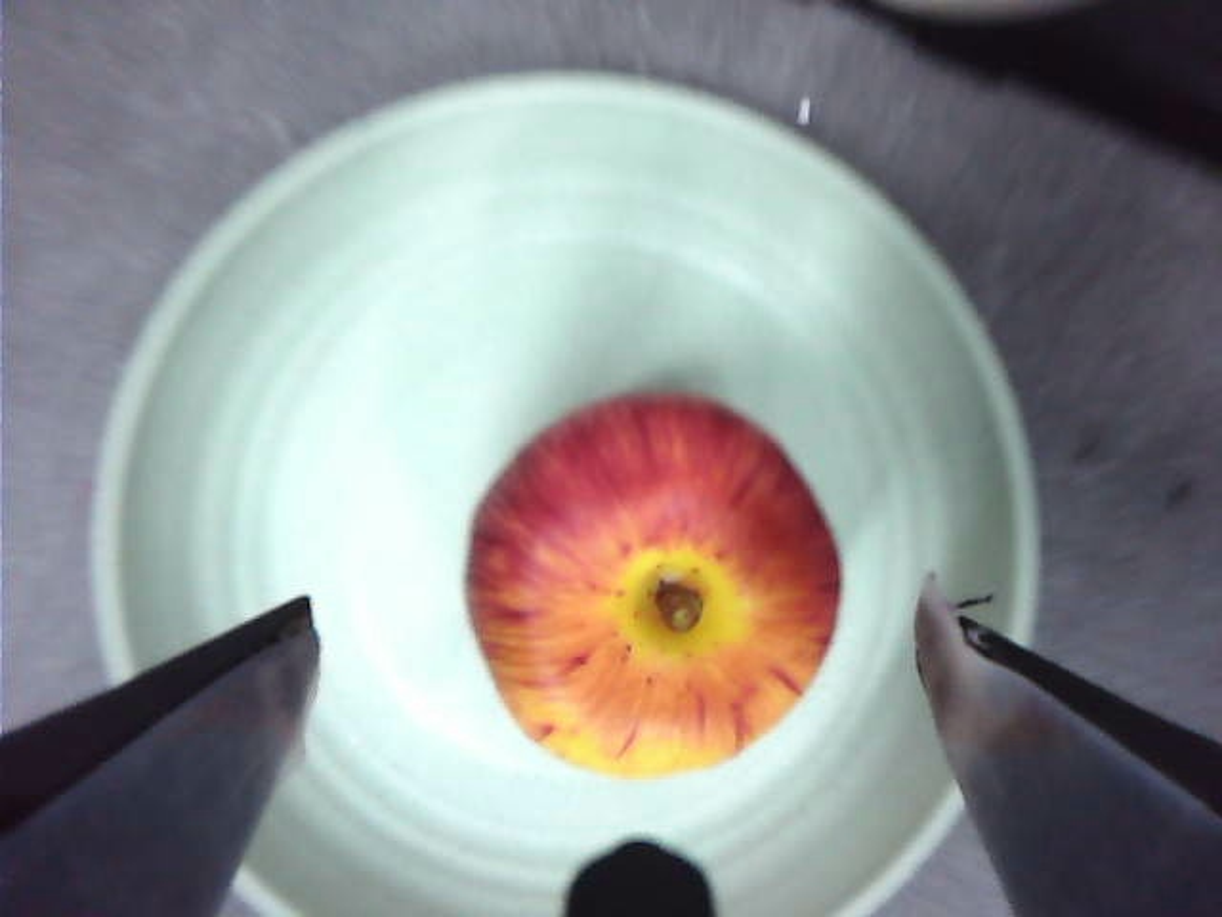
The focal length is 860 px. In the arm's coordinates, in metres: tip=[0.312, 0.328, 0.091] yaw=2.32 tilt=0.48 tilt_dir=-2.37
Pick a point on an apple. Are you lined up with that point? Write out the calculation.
Apple: at (657, 583)
Where the gripper would land: (625, 617)
Error right in the picture ≈ 0.005 m
Error up in the picture ≈ 0.006 m
Picture right, in the arm's axes = (cos(yaw), sin(yaw)) = (cos(2.32), sin(2.32)) = (-0.681, 0.732)
Picture up, in the arm's axes = (-sin(yaw), cos(yaw)) = (-0.732, -0.681)
Move = error right × picture right + error up × picture up = 0.005 × (-0.681, 0.732) + 0.006 × (-0.732, -0.681) = (-0.008, 0.000) m
Target = tip + move = (0.312, 0.328) + (-0.008, 0.000) = (0.304, 0.328) m
Distance to move = √((-0.008)² + 0.000²) = 0.008 m
Lined up (within 0.02 m)? 0.008 < 0.02, so yes
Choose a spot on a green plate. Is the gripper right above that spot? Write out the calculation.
Green plate: at (382, 344)
Where the gripper would land: (625, 617)
Error right in the picture ≈ -0.060 m
Error up in the picture ≈ 0.060 m
Picture right, in the arm's axes = (cos(yaw), sin(yaw)) = (cos(2.32), sin(2.32)) = (-0.681, 0.732)
Picture up, in the arm's axes = (-sin(yaw), cos(yaw)) = (-0.732, -0.681)
Move = error right × picture right + error up × picture up = -0.060 × (-0.681, 0.732) + 0.060 × (-0.732, -0.681) = (-0.003, -0.085) m
Target = tip + move = (0.312, 0.328) + (-0.003, -0.085) = (0.309, 0.243) m
Distance to move = √((-0.003)² + (-0.085)²) = 0.085 m
Lined up (within 0.02 m)? 0.085 ≥ 0.02, so no
